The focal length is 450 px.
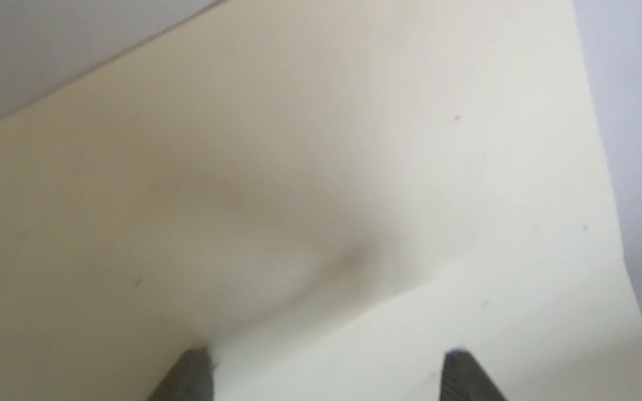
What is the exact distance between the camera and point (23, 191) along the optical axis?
0.075m

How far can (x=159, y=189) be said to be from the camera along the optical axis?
0.083 meters

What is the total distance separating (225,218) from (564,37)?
0.092m

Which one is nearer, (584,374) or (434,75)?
(434,75)

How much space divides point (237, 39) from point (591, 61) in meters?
0.094

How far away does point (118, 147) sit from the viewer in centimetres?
7.8

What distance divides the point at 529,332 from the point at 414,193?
0.060 meters

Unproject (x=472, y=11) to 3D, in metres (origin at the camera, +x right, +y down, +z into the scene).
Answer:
(0.034, -0.040, 0.094)

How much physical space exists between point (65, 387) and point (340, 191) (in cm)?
6.2

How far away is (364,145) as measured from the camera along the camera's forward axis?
0.095 meters

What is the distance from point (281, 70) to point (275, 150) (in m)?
0.015

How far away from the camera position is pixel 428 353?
122 mm

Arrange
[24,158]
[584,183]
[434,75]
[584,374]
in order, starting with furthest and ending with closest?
[584,374] → [584,183] → [434,75] → [24,158]

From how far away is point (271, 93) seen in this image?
0.275 ft

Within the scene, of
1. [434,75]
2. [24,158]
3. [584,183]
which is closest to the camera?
[24,158]

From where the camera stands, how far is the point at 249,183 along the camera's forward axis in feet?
0.291

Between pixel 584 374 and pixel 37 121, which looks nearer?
pixel 37 121

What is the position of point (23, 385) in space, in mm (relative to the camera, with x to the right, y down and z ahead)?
(-54, 30, 88)

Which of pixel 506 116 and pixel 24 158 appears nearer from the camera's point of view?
pixel 24 158

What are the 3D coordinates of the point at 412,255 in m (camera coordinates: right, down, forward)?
(0.022, 0.011, 0.110)

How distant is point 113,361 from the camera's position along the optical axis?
92mm

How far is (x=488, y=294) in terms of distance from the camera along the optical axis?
4.83 inches

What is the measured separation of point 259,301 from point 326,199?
24 millimetres
